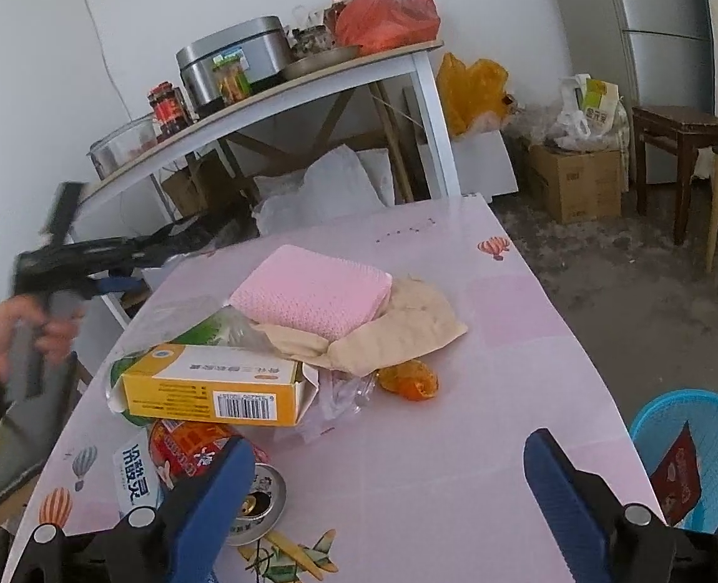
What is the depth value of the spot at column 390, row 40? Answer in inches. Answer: 31.0 in
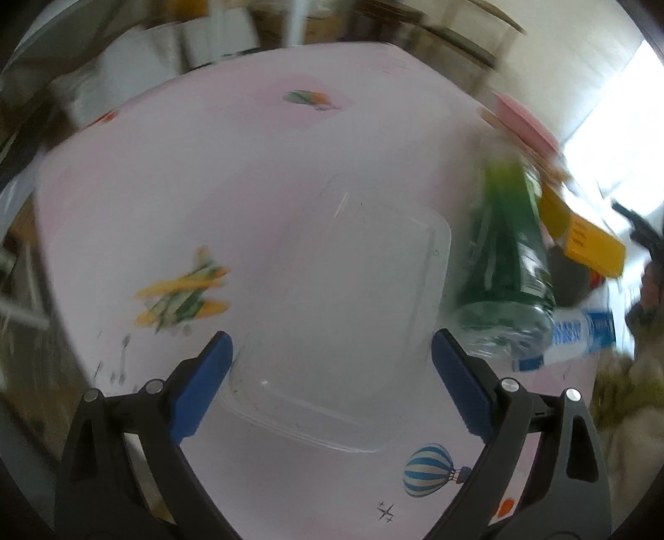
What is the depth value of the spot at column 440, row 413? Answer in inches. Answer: 5.5 in
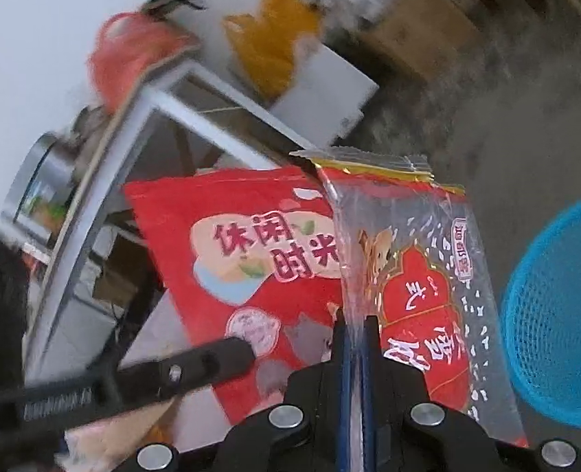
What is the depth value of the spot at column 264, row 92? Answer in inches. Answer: 64.4 in
